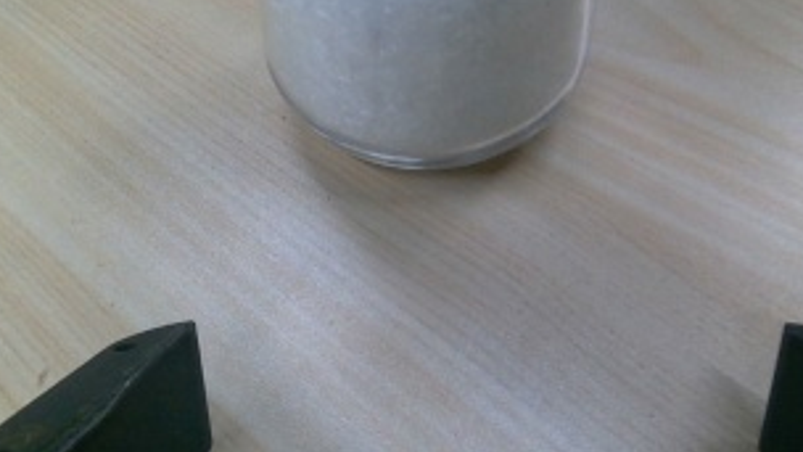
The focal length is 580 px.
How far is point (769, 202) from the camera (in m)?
0.156
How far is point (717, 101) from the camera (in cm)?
17.3
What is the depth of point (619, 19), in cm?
19.1
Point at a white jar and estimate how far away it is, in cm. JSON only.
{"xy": [429, 70], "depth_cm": 12.6}
